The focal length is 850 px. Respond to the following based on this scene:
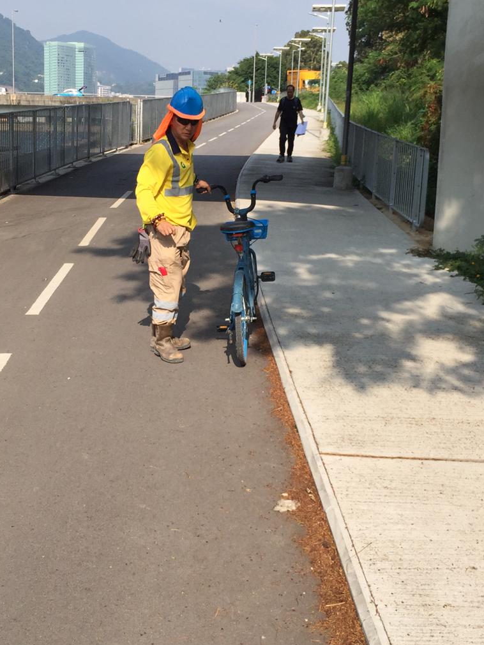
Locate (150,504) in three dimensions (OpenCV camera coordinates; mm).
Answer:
(-546, 1080, 5084)

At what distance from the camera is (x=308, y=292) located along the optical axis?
9.74 m

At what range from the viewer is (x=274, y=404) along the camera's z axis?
6.72 metres

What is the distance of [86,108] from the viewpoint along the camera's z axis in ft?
82.7

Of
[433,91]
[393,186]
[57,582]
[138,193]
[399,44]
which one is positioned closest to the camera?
[57,582]

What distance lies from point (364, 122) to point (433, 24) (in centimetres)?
840

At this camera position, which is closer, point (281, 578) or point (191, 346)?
point (281, 578)

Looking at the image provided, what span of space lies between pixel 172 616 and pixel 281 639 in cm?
52

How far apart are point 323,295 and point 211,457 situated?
4.20 meters

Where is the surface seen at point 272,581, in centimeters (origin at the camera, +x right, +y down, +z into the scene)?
(15, 131, 436)

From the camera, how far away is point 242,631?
3.96 metres

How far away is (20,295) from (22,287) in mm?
375

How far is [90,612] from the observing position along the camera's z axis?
13.2 feet

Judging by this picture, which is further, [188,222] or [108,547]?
[188,222]

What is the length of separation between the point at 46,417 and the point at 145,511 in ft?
5.26

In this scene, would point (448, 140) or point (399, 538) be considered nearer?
point (399, 538)

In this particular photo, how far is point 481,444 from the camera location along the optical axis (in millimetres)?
5745

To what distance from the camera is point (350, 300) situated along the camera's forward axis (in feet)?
31.0

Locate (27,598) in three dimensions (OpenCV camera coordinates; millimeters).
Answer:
(-1042, 1336, 4135)

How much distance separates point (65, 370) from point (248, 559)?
323cm

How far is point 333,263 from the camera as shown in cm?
1128

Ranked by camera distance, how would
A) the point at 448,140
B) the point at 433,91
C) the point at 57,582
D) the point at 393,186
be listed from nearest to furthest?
the point at 57,582 < the point at 448,140 < the point at 393,186 < the point at 433,91

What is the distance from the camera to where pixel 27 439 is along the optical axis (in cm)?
590
